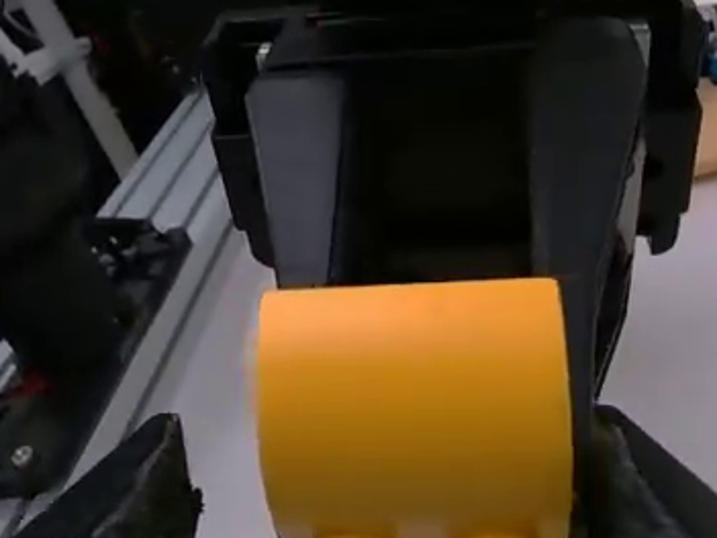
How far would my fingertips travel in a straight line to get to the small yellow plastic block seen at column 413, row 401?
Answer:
approx. 20 millimetres
